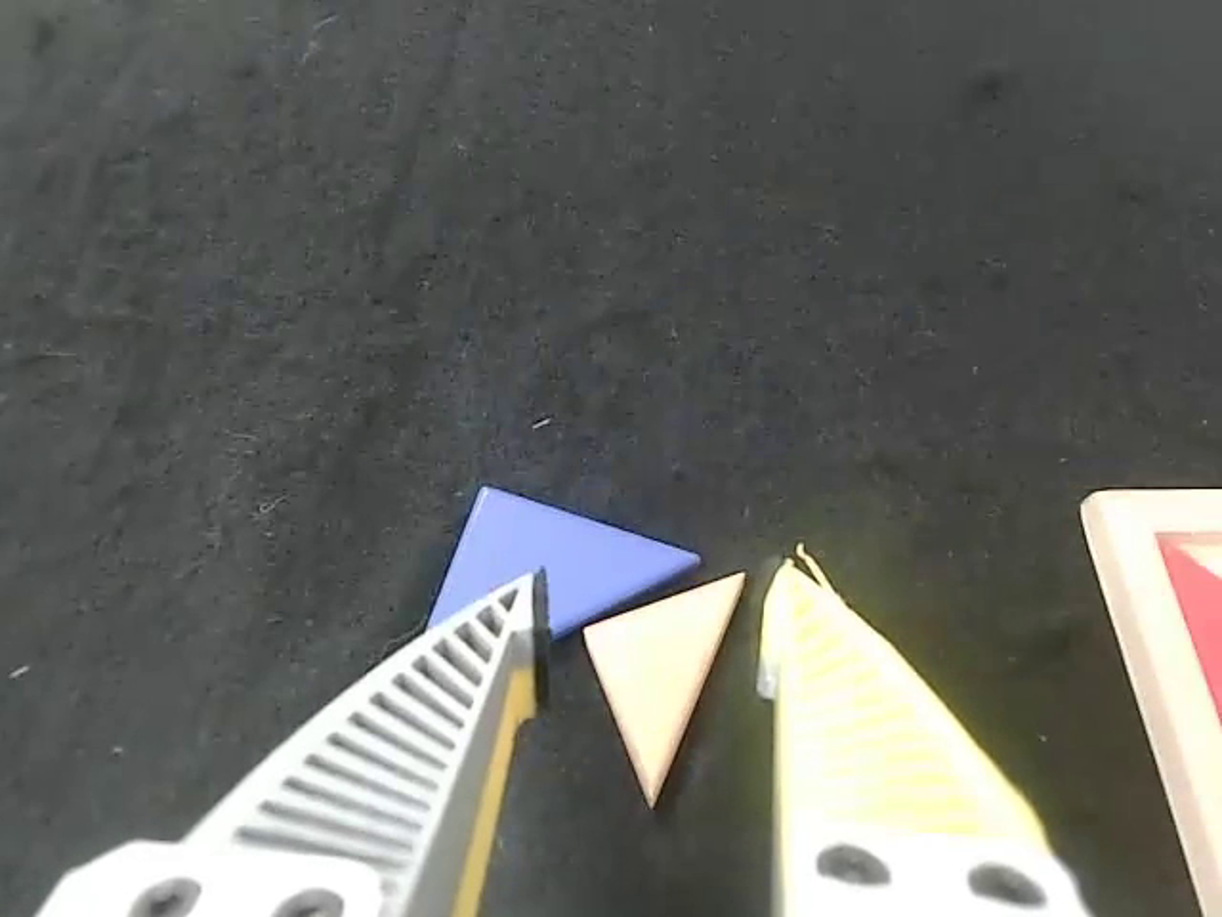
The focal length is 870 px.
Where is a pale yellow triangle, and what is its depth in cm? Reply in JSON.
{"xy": [655, 650], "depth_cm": 16.8}
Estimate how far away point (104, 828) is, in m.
0.152
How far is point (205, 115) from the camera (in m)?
0.235
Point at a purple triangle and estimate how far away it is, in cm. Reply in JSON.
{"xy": [600, 564], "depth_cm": 17.3}
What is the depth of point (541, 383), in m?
0.198
